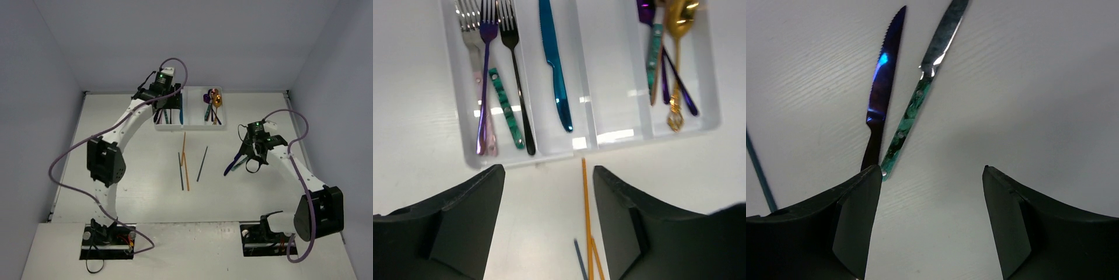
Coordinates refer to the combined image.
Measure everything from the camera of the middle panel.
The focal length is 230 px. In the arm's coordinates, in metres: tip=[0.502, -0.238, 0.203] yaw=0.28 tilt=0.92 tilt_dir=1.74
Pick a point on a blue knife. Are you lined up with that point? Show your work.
Blue knife: pixel (553, 64)
Spot straight below the gripper: (534, 159)
Offset right in the image ≈ 0.025 m
Offset up in the image ≈ 0.133 m
Image right, in the arm's axes = (cos(yaw), sin(yaw)) = (cos(0.28), sin(0.28)) = (0.961, 0.276)
Image up, in the arm's axes = (-sin(yaw), cos(yaw)) = (-0.276, 0.961)
Move = offset right * image right + offset up * image up = 0.025 * (0.961, 0.276) + 0.133 * (-0.276, 0.961) = (-0.013, 0.135) m
New position = tip + move = (0.502, -0.238) + (-0.013, 0.135) = (0.489, -0.103) m
Distance to move = sqrt((-0.013)^2 + 0.135^2) = 0.136 m
Lined up (within 0.02 m)? 0.136 >= 0.02, so no
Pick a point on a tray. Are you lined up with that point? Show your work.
Tray: pixel (609, 87)
Spot straight below the gripper: (534, 159)
Offset right in the image ≈ 0.107 m
Offset up in the image ≈ 0.105 m
Image right, in the arm's axes = (cos(yaw), sin(yaw)) = (cos(0.28), sin(0.28)) = (0.961, 0.276)
Image up, in the arm's axes = (-sin(yaw), cos(yaw)) = (-0.276, 0.961)
Move = offset right * image right + offset up * image up = 0.107 * (0.961, 0.276) + 0.105 * (-0.276, 0.961) = (0.074, 0.130) m
New position = tip + move = (0.502, -0.238) + (0.074, 0.130) = (0.576, -0.108) m
Distance to move = sqrt(0.074^2 + 0.130^2) = 0.150 m
Lined up (within 0.02 m)? 0.150 >= 0.02, so no
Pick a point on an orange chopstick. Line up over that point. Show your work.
Orange chopstick: pixel (587, 216)
Spot straight below the gripper: (534, 159)
Offset right in the image ≈ 0.078 m
Offset up in the image ≈ -0.084 m
Image right, in the arm's axes = (cos(yaw), sin(yaw)) = (cos(0.28), sin(0.28)) = (0.961, 0.276)
Image up, in the arm's axes = (-sin(yaw), cos(yaw)) = (-0.276, 0.961)
Move = offset right * image right + offset up * image up = 0.078 * (0.961, 0.276) + (-0.084) * (-0.276, 0.961) = (0.098, -0.059) m
New position = tip + move = (0.502, -0.238) + (0.098, -0.059) = (0.600, -0.297) m
Distance to move = sqrt(0.098^2 + (-0.059)^2) = 0.114 m
Lined up already (within 0.02 m)? 0.114 >= 0.02, so no
